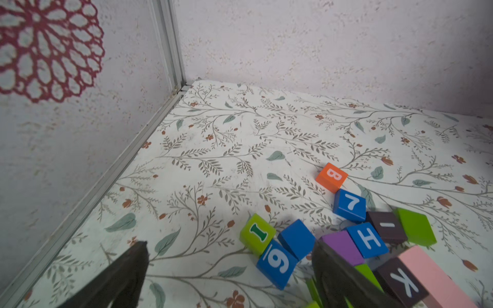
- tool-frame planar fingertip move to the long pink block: Right: 18 cm; down: 8 cm.
